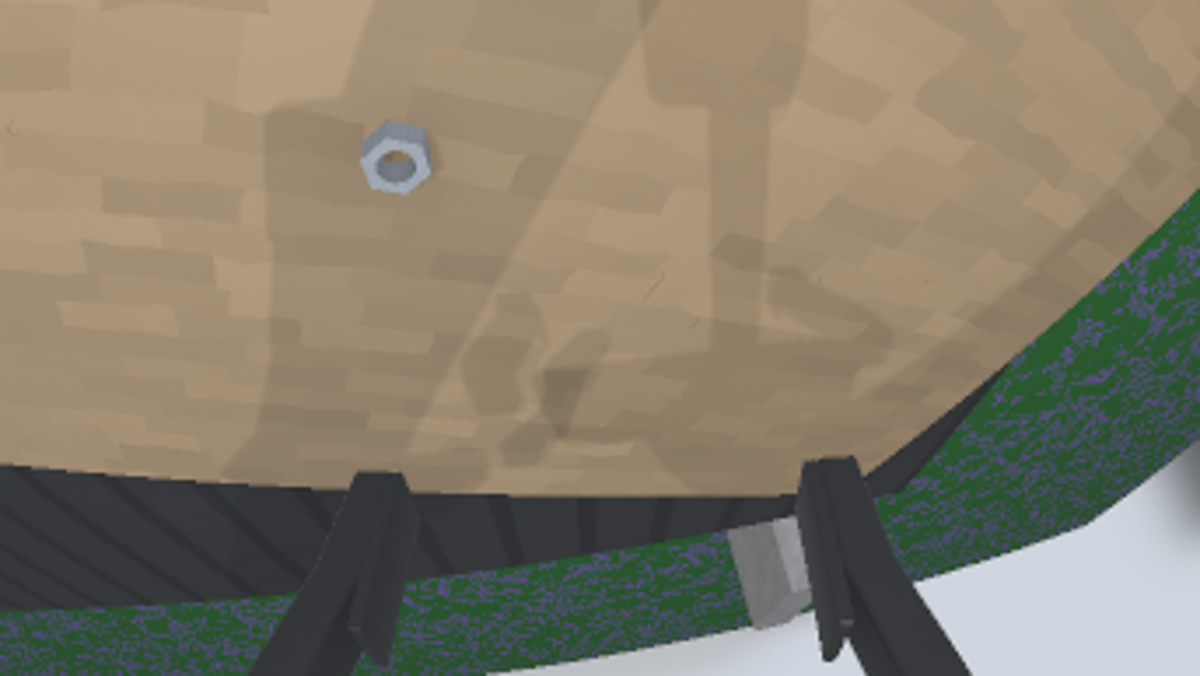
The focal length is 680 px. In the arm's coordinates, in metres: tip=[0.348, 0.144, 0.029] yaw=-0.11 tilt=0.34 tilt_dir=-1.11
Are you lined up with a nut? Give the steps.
Nut: at (390, 169)
Where the gripper would land: (538, 155)
Gap right in the image ≈ -0.038 m
Gap up in the image ≈ 0.008 m (measured in the arm's xy plane; from this camera angle, the point appears below the landing spot)
Image right, in the arm's axes = (cos(yaw), sin(yaw)) = (cos(-0.11), sin(-0.11)) = (0.994, -0.110)
Image up, in the arm's axes = (-sin(yaw), cos(yaw)) = (0.110, 0.994)
Move = gap right * image right + gap up * image up = -0.038 * (0.994, -0.110) + 0.008 * (0.110, 0.994) = (-0.037, 0.012) m
Goal = tip + move = (0.348, 0.144) + (-0.037, 0.012) = (0.311, 0.156) m
Distance to move = sqrt((-0.037)^2 + 0.012^2) = 0.039 m
Lined up (within 0.02 m)? 0.039 >= 0.02, so no
